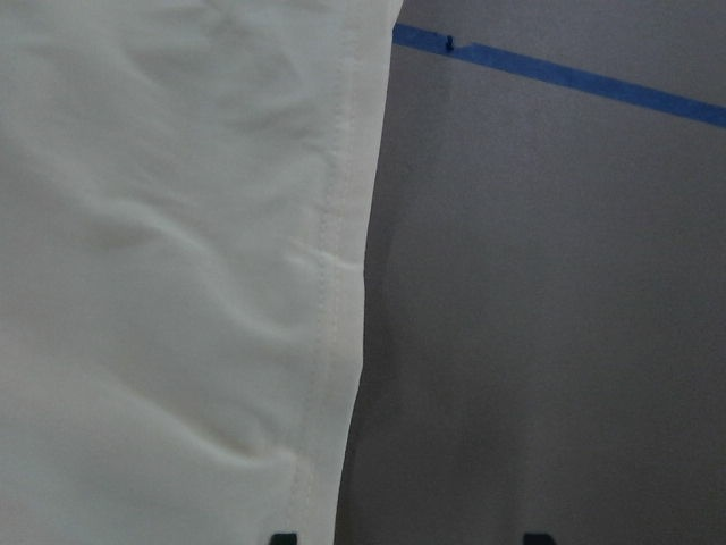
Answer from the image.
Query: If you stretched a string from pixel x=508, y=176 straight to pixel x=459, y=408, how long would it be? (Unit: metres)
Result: Roughly 0.100 metres
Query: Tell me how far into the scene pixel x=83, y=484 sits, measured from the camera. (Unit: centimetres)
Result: Roughly 18.4 centimetres
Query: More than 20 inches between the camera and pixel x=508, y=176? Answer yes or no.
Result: No
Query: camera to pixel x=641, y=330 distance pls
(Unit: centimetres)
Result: Roughly 22.1 centimetres
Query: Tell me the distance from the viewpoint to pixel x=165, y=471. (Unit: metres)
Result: Roughly 0.189 metres
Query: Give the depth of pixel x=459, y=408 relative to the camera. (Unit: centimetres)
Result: Roughly 20.8 centimetres
